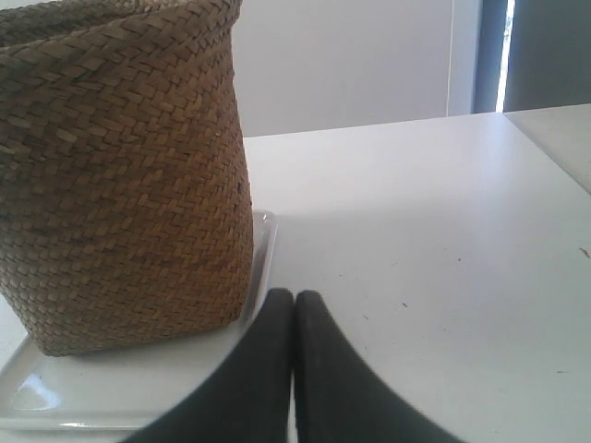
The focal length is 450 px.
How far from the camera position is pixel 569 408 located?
27.7 centimetres

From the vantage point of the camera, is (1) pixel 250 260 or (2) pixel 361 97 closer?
(1) pixel 250 260

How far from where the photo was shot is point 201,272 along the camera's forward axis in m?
0.325

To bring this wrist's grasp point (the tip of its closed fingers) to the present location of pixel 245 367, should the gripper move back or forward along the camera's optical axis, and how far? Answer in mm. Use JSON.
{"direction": "back", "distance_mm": 42}

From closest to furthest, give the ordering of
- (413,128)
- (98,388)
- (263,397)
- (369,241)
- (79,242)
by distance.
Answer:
(263,397)
(79,242)
(98,388)
(369,241)
(413,128)

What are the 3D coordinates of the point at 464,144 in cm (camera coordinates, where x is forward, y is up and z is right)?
(61.5, 7.9, 22.9)

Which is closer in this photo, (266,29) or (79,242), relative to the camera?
(79,242)

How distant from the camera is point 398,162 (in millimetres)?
591

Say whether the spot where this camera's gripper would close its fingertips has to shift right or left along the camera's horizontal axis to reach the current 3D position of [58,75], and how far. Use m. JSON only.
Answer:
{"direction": "left", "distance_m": 0.109}

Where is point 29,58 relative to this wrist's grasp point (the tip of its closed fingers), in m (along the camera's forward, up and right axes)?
(0.084, 0.096, -0.117)

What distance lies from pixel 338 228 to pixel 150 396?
240 millimetres

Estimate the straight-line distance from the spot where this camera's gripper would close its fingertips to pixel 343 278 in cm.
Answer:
29.3

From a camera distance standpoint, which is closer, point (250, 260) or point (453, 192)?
point (250, 260)

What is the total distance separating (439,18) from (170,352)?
3.067 feet

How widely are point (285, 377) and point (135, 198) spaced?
0.710 feet

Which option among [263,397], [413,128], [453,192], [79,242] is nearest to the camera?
[263,397]

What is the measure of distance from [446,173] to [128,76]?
41.7 cm

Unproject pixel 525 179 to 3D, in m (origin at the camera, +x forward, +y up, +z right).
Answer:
(0.515, 0.027, 0.259)

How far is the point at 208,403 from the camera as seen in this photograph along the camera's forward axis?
2.61 inches

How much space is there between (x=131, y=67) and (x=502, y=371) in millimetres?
294

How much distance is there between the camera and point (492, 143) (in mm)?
605

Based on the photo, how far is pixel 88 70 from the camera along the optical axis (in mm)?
219

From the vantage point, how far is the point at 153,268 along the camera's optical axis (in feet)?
0.997

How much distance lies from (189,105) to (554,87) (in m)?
0.879

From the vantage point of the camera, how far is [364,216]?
1.611 feet

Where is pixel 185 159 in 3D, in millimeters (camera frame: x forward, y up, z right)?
(279, 27, -67)

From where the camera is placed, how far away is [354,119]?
3.701 feet
